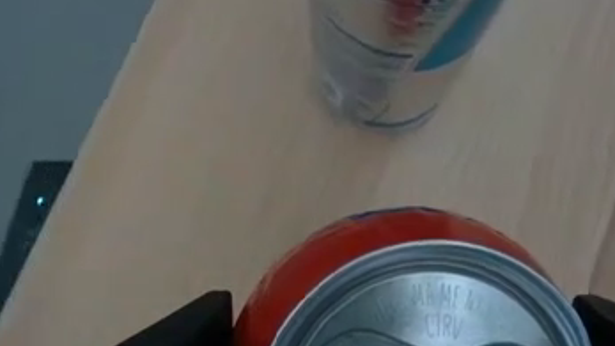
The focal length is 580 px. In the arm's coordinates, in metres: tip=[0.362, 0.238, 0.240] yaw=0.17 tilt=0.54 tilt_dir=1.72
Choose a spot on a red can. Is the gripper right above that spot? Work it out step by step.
Red can: at (380, 309)
Where the gripper would land: (418, 326)
Error right in the picture ≈ -0.008 m
Error up in the picture ≈ 0.002 m
Picture right, in the arm's axes = (cos(yaw), sin(yaw)) = (cos(0.17), sin(0.17)) = (0.986, 0.169)
Picture up, in the arm's axes = (-sin(yaw), cos(yaw)) = (-0.169, 0.986)
Move = error right * picture right + error up * picture up = -0.008 * (0.986, 0.169) + 0.002 * (-0.169, 0.986) = (-0.008, 0.001) m
Goal = tip + move = (0.362, 0.238) + (-0.008, 0.001) = (0.354, 0.239) m
Length of the move = sqrt((-0.008)^2 + 0.001^2) = 0.008 m
Lined up (within 0.02 m)? 0.008 < 0.02, so yes
